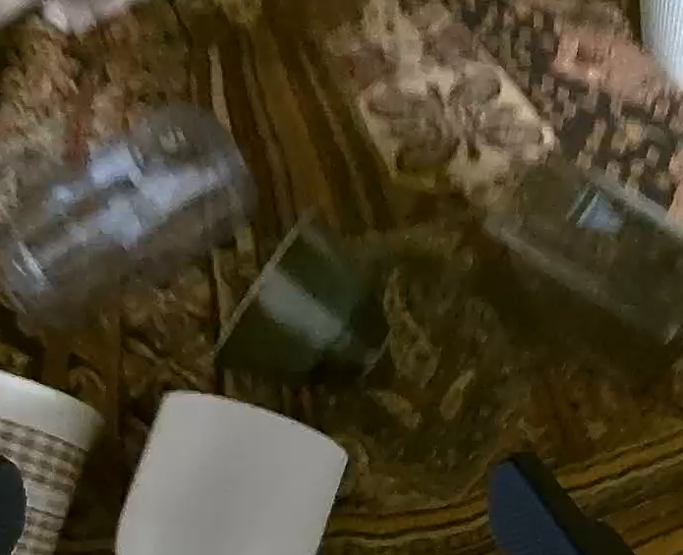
From the camera, how far is the dark mug seen at x=306, y=304? Round it. -> 21 centimeters.
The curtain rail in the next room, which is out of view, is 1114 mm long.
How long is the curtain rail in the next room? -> 1114 mm
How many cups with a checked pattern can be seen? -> There is one, at the lower left.
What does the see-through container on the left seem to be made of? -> Clear plastic or glass
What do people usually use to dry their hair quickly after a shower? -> A hair dryer
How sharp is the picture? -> It is rather soft and blurry, with little fine detail.
